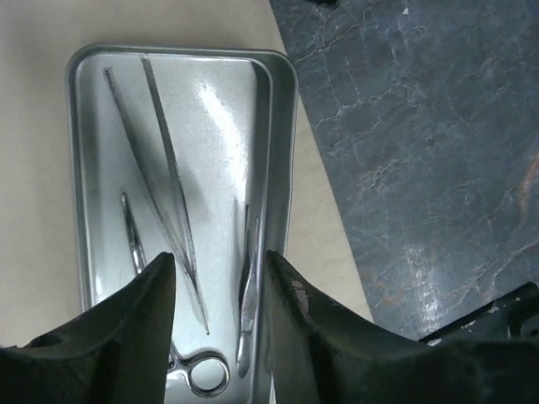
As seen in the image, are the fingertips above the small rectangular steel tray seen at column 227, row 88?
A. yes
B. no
B
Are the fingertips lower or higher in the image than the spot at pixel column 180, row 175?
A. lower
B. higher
A
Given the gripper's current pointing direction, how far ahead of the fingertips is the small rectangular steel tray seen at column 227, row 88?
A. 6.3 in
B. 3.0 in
B
